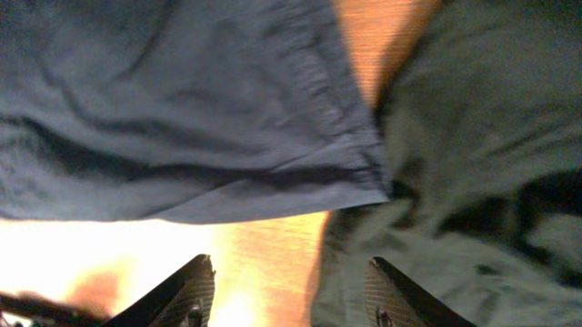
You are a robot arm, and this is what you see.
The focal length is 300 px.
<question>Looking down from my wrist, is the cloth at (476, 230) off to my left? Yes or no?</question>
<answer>no</answer>
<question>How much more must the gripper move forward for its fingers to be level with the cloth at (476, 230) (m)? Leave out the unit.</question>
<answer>0.101</answer>
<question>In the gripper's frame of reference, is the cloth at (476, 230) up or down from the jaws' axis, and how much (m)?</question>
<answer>0.061 down</answer>
